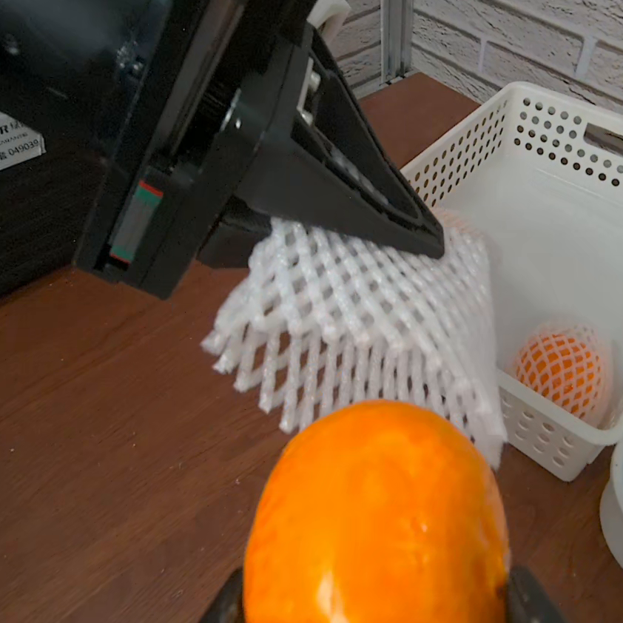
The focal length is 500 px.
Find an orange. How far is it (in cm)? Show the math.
Position in the image: (376, 551)
Opposite edges: (244, 581), (505, 585)
Apparent span = sqrt((505 - 244)^2 + (585 - 581)^2) = 261 px
Physical span ≈ 4.4 cm
Distance = focal length * physical span / apparent span = 500 * 4.4 / 261 = 8.4 cm
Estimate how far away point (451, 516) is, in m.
0.084
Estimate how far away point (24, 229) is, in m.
0.437
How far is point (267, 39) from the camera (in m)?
0.135
